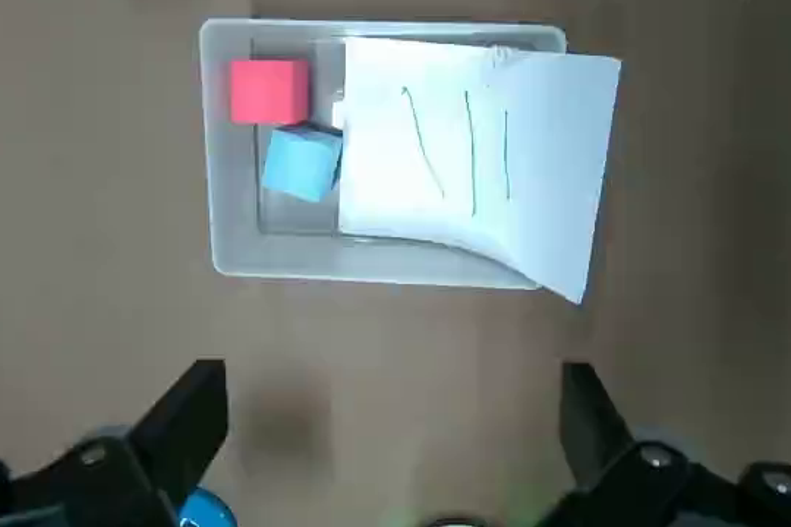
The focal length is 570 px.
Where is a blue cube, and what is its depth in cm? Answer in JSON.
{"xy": [301, 163], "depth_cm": 56.3}
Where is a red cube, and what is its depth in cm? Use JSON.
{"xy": [270, 91], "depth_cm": 54.6}
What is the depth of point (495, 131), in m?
0.607
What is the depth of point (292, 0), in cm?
58.9
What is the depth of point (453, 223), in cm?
62.9
